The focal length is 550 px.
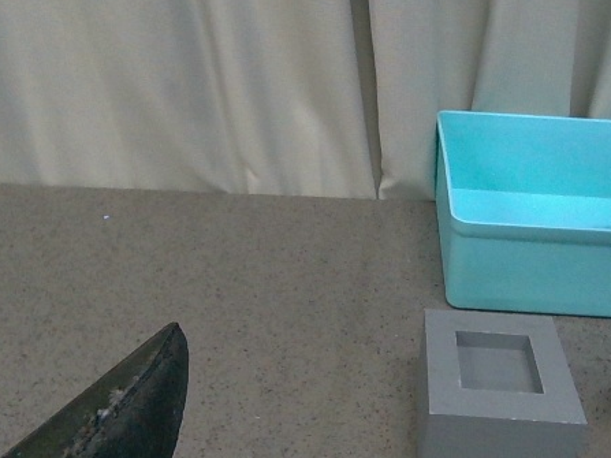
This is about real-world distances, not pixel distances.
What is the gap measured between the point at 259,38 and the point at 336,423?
0.40 meters

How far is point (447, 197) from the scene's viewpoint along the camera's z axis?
471mm

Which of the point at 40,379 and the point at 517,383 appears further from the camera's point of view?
the point at 40,379

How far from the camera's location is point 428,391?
320 millimetres

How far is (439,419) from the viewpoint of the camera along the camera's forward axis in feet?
1.01

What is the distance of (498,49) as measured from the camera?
1.827 feet

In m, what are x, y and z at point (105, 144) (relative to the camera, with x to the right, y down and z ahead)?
(-0.236, -0.101, 0.675)

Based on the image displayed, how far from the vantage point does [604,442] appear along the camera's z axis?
36.9cm

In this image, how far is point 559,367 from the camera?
331 mm

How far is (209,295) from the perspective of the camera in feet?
1.72

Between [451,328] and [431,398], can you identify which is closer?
[431,398]

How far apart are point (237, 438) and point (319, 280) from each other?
0.19m

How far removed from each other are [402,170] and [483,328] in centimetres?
30.4

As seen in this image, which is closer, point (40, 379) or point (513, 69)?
point (40, 379)

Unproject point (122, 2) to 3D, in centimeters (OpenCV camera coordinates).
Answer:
(-18.6, -23.2, 57.9)

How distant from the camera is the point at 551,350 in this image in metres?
0.34

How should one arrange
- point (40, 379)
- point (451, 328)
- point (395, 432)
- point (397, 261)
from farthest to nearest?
point (397, 261) > point (40, 379) > point (395, 432) > point (451, 328)

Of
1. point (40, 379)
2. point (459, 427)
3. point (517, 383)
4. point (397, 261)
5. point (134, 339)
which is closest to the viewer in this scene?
point (459, 427)

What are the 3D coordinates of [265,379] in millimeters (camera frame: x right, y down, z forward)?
(-31, 119, 435)

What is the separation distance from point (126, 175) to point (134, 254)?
0.496ft

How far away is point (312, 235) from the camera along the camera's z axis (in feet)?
1.99

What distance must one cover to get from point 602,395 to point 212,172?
48.2cm

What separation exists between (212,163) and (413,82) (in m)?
0.26
